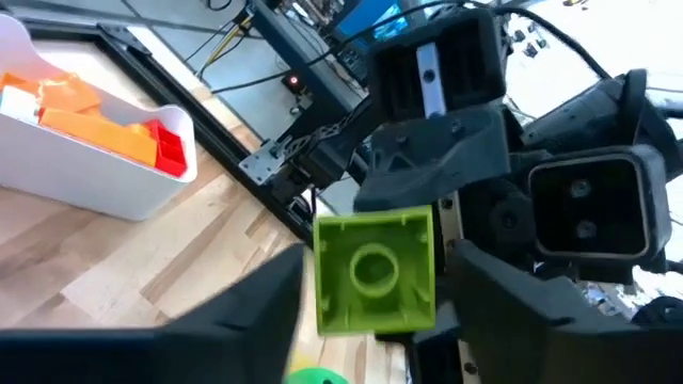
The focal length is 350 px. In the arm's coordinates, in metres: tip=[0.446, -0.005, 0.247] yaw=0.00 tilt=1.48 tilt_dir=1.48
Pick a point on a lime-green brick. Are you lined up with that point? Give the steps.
Lime-green brick: at (374, 246)
Going straight down, the gripper lands at: (376, 255)
Gap right in the image: about -0.005 m
Gap up in the image: about -0.003 m
Image right, in the arm's axes = (cos(yaw), sin(yaw)) = (cos(0.00), sin(0.00)) = (1.000, 0.000)
Image up, in the arm's axes = (-sin(yaw), cos(yaw)) = (0.000, 1.000)
Move = gap right * image right + gap up * image up = -0.005 * (1.000, 0.000) + (-0.003) * (0.000, 1.000) = (-0.005, -0.003) m
Goal = tip + move = (0.446, -0.005) + (-0.005, -0.003) = (0.441, -0.008) m
Distance to move = sqrt((-0.005)^2 + (-0.003)^2) = 0.006 m
Lined up (within 0.02 m)? 0.006 < 0.02, so yes
